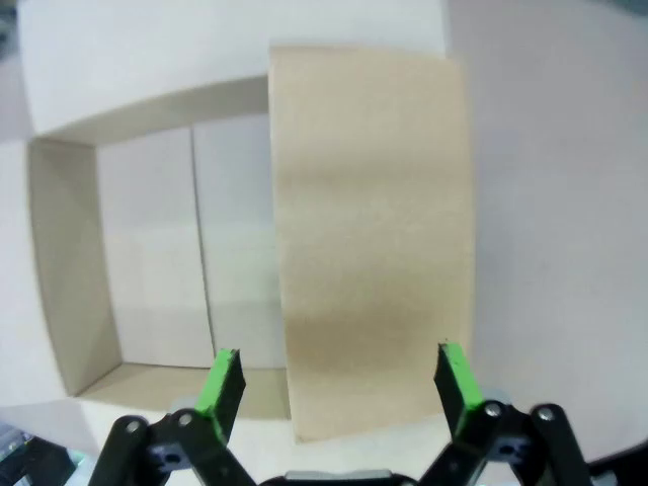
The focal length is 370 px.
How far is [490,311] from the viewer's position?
0.329m

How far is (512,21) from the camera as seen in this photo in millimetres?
276

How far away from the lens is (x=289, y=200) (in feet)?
0.621

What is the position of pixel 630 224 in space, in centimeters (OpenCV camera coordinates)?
(32.8, -2.9, 29.6)

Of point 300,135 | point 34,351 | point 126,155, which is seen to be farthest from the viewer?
point 126,155

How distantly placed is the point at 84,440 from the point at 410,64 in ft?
1.994

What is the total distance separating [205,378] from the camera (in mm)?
340

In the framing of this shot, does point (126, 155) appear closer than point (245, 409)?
No

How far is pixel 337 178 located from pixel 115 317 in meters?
0.320

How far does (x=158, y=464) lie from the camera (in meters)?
0.088

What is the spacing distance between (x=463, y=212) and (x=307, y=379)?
0.138m

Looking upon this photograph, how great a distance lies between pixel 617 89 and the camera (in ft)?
0.893

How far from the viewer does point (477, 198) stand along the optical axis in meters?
0.313

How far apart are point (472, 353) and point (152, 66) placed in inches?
14.85

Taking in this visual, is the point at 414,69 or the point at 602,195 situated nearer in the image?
the point at 414,69

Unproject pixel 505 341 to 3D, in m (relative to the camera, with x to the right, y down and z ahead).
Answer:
(0.182, 0.091, 0.332)

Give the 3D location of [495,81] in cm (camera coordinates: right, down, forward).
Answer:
(15.9, -15.8, 29.1)

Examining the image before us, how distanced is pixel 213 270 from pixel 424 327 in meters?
0.214

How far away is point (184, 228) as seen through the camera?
1.117 feet

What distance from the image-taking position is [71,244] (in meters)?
0.301

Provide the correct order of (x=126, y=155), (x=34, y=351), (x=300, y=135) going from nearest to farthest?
1. (x=300, y=135)
2. (x=34, y=351)
3. (x=126, y=155)

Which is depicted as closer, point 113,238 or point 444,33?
point 444,33

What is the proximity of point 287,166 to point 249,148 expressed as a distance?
154 mm
